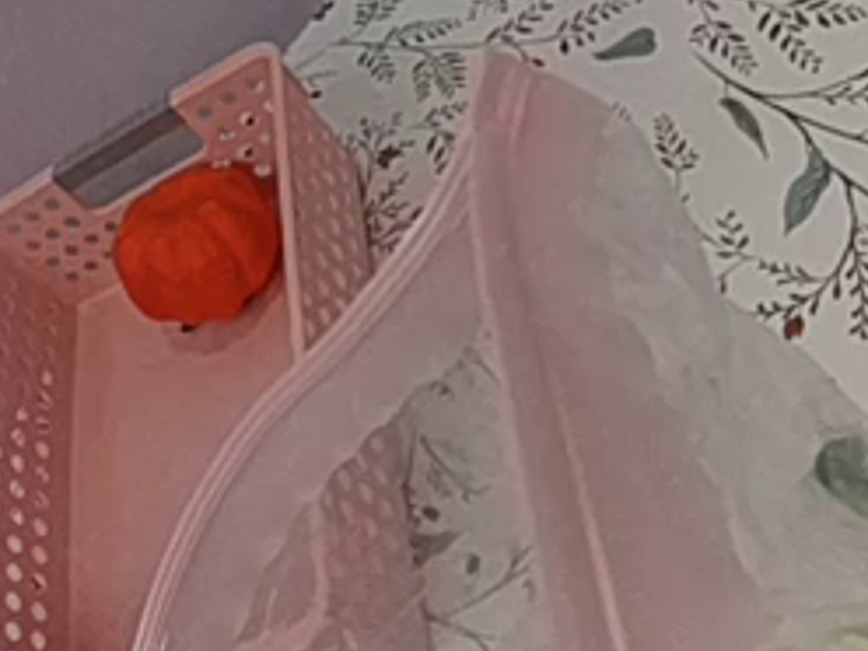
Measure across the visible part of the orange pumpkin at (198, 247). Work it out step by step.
Physical size ~ 7.4 cm
Opposite edges: (192, 169), (205, 323)
Size in pixels = sqrt((205 - 192)**2 + (323 - 169)**2) = 155 px
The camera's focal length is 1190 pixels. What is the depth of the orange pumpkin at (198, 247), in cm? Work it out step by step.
Distance from the camera = focal length * physical size / size in pixels = 1190 * 7.4 / 155 = 56.8 cm
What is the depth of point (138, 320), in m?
0.602
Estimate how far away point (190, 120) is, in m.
0.553
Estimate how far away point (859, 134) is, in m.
0.477
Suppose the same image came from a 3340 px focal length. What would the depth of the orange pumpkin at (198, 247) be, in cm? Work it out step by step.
Distance from the camera = focal length * physical size / size in pixels = 3340 * 7.4 / 155 = 159.5 cm
